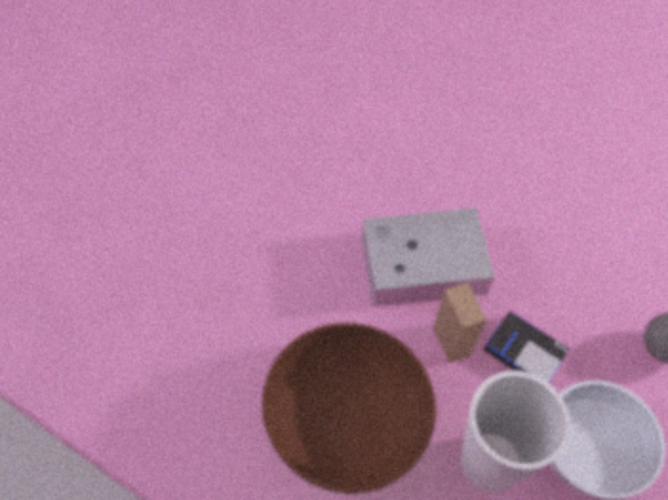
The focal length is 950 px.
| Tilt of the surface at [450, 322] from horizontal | 89° |
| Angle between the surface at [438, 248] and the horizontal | 0° |
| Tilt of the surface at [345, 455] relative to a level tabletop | 5° |
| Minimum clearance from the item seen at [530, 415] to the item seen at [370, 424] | 0.02 m |
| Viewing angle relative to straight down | 28° |
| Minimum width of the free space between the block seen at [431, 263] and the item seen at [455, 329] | 0.02 m |
